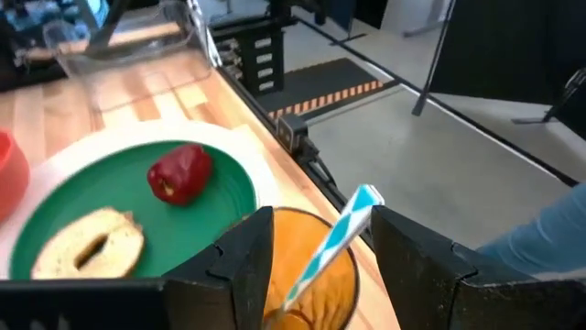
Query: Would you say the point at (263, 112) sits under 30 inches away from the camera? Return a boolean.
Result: True
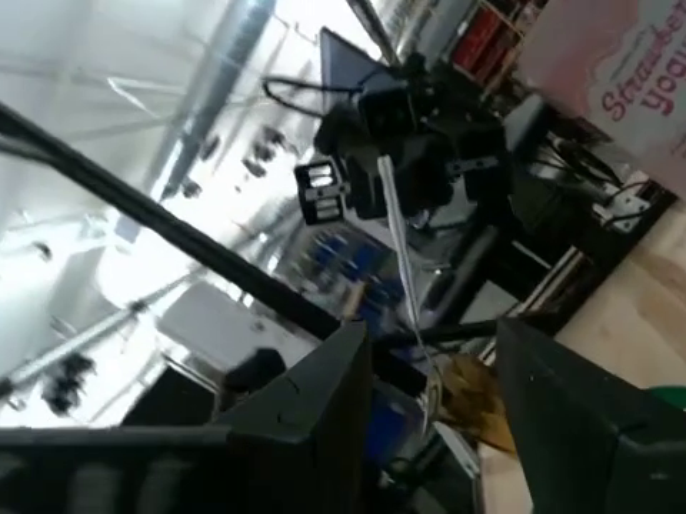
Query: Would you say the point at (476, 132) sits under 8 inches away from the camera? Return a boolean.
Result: False
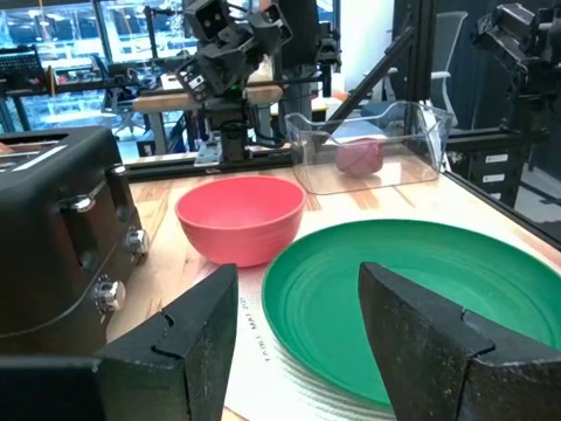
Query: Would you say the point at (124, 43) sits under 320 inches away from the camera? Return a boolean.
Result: True
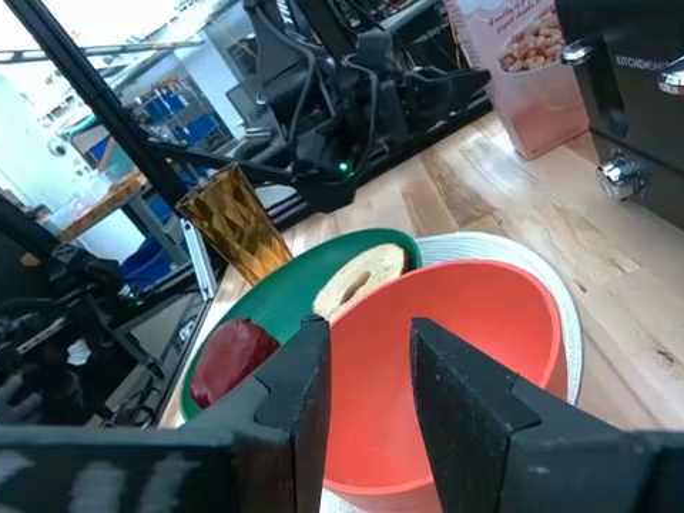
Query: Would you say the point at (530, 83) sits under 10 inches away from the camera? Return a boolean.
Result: False
